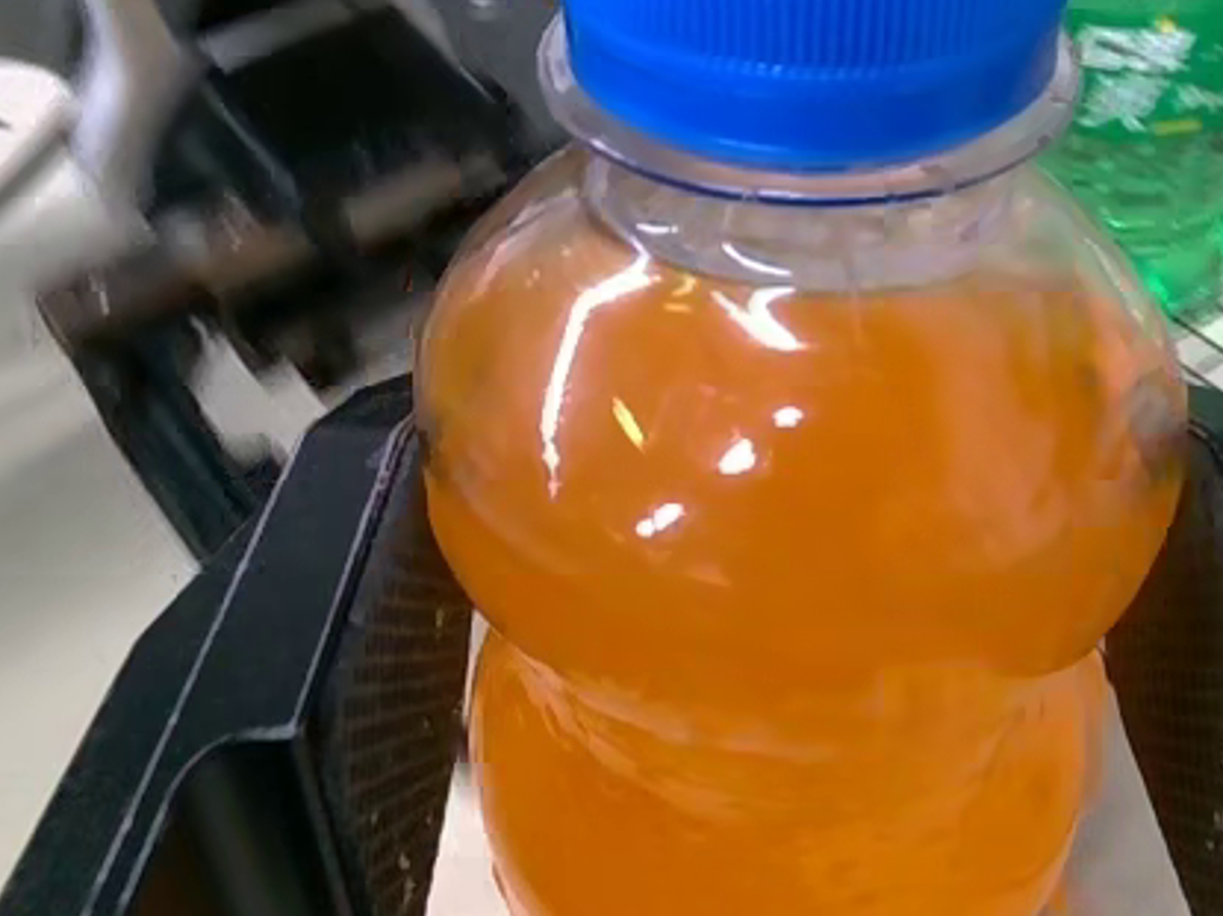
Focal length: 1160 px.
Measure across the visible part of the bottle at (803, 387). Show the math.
Physical span ≈ 5.0 cm
Edges: (419, 387), (1180, 387)
Span in pixels = 1180 − 419 = 761 px
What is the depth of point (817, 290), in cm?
6.6
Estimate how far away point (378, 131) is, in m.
0.143
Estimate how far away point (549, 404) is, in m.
0.071
